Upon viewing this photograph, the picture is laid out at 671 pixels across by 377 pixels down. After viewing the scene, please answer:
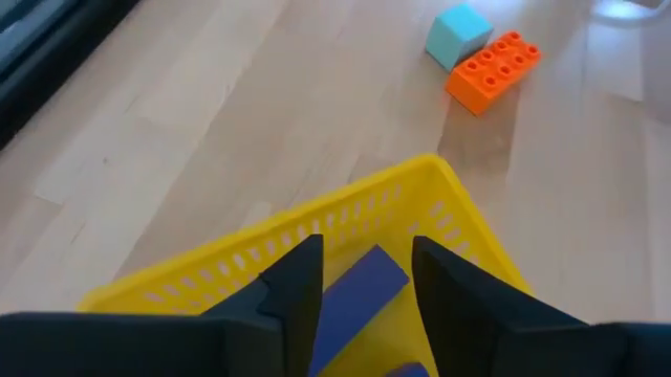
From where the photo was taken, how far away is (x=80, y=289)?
0.583 feet

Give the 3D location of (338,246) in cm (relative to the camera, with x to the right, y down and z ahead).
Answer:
(0.0, 2.8, 17.0)

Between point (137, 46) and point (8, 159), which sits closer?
point (8, 159)

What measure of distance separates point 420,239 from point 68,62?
25.3 centimetres

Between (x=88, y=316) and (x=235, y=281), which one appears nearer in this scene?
(x=88, y=316)

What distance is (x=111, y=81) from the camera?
221 millimetres

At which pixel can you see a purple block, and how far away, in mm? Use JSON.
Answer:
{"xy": [360, 287], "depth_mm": 161}

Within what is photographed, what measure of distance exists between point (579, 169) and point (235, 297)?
23.5cm

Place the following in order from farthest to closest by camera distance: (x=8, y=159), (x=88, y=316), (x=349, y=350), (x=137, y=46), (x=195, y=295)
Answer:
(x=137, y=46), (x=8, y=159), (x=349, y=350), (x=195, y=295), (x=88, y=316)

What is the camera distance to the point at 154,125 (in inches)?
8.35

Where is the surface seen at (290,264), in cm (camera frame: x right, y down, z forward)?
(-1.1, 1.7, 8.1)

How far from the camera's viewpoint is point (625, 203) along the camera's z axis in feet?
0.69

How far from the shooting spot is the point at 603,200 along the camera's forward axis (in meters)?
0.21

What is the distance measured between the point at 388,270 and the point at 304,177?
7.7 cm

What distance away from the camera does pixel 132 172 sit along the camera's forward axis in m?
0.20

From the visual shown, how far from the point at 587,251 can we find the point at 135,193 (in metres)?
0.27

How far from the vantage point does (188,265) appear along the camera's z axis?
0.12 metres

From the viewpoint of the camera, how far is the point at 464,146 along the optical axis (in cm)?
22.0
